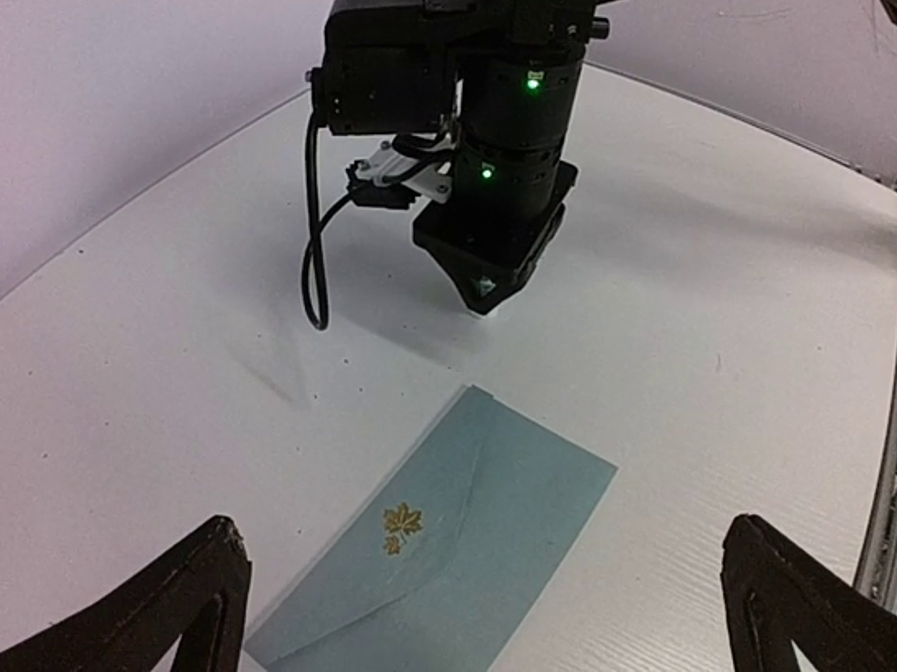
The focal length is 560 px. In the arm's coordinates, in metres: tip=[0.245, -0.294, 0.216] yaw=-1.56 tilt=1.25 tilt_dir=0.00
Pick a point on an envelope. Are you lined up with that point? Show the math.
Envelope: pixel (473, 523)
Going straight down, the gripper lands at: (475, 665)
Offset right in the picture ≈ -0.002 m
Offset up in the picture ≈ 0.084 m
Picture right, in the arm's axes = (cos(yaw), sin(yaw)) = (cos(-1.56), sin(-1.56)) = (0.011, -1.000)
Picture up, in the arm's axes = (-sin(yaw), cos(yaw)) = (1.000, 0.011)
Move = offset right · picture right + offset up · picture up = -0.002 · (0.011, -1.000) + 0.084 · (1.000, 0.011) = (0.084, 0.003) m
New position = tip + move = (0.245, -0.294) + (0.084, 0.003) = (0.329, -0.291) m
Distance to move = √(0.084² + 0.003²) = 0.084 m
Lined up (within 0.02 m)? 0.084 ≥ 0.02, so no
